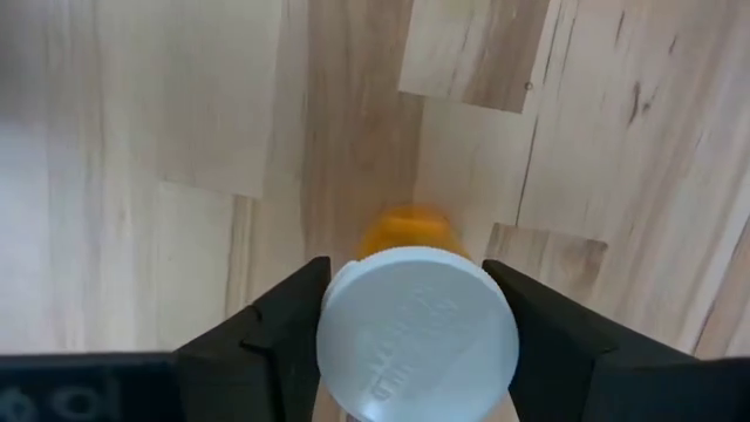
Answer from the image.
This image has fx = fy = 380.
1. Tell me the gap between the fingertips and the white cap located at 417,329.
2.9 centimetres
